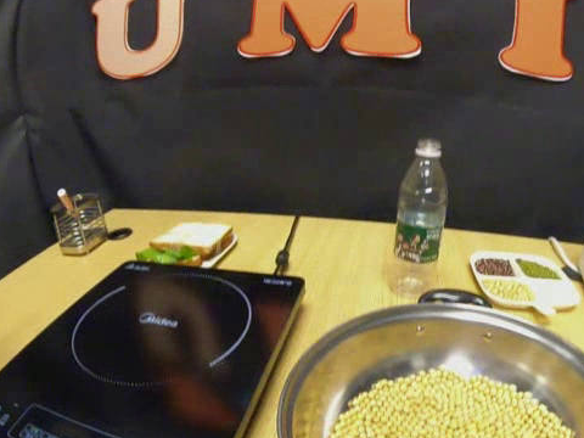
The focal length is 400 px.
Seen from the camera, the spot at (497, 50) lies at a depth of 0.658 meters.
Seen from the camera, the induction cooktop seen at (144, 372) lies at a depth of 0.288 meters.
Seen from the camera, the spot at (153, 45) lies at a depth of 0.814 meters.
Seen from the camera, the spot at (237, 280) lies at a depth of 0.450 meters.
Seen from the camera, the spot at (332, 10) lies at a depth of 0.701 meters.
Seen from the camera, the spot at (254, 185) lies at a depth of 0.878 meters.
